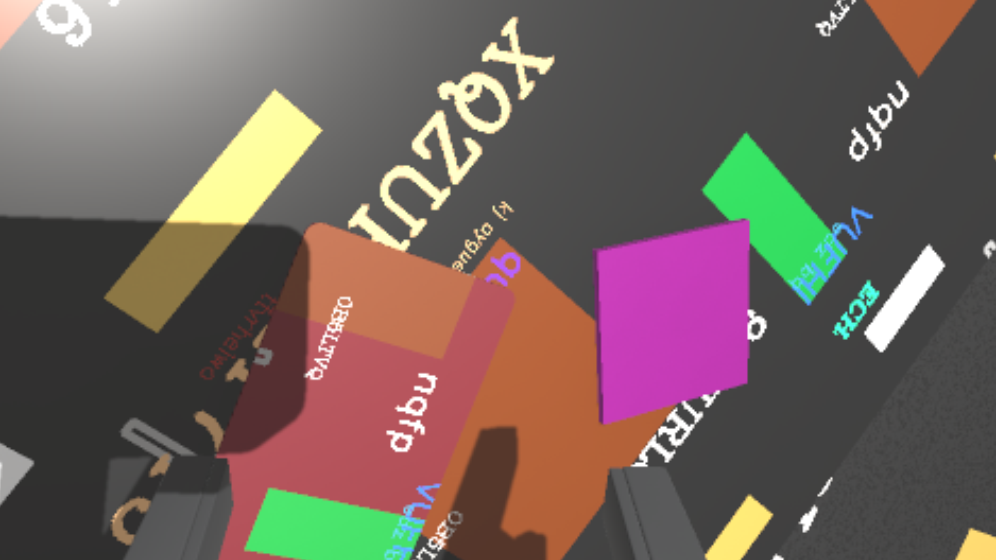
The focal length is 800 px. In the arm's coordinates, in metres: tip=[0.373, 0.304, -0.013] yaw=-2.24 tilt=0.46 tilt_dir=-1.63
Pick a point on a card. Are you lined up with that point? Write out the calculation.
Card: at (353, 410)
Going straight down, the gripper lands at: (333, 370)
Offset right in the image ≈ 0.004 m
Offset up in the image ≈ -0.010 m
Image right, in the arm's axes = (cos(yaw), sin(yaw)) = (cos(-2.24), sin(-2.24)) = (-0.620, -0.784)
Image up, in the arm's axes = (-sin(yaw), cos(yaw)) = (0.784, -0.620)
Move = offset right × image right + offset up × image up = 0.004 × (-0.620, -0.784) + (-0.010) × (0.784, -0.620) = (-0.010, 0.003) m
New position = tip + move = (0.373, 0.304) + (-0.010, 0.003) = (0.363, 0.307) m
Length of the move = √((-0.010)² + 0.003²) = 0.010 m
Lined up (within 0.02 m)? 0.010 < 0.02, so yes
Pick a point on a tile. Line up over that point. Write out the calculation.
Tile: at (672, 319)
Going straight down, the gripper lands at: (333, 370)
Offset right in the image ≈ 0.089 m
Offset up in the image ≈ 0.002 m
Image right, in the arm's axes = (cos(yaw), sin(yaw)) = (cos(-2.24), sin(-2.24)) = (-0.620, -0.784)
Image up, in the arm's axes = (-sin(yaw), cos(yaw)) = (0.784, -0.620)
Move = offset right × image right + offset up × image up = 0.089 × (-0.620, -0.784) + 0.002 × (0.784, -0.620) = (-0.054, -0.071) m
New position = tip + move = (0.373, 0.304) + (-0.054, -0.071) = (0.319, 0.233) m
Length of the move = √((-0.054)² + (-0.071)²) = 0.089 m
Lined up before the move (within 0.02 m)? 0.089 ≥ 0.02, so no
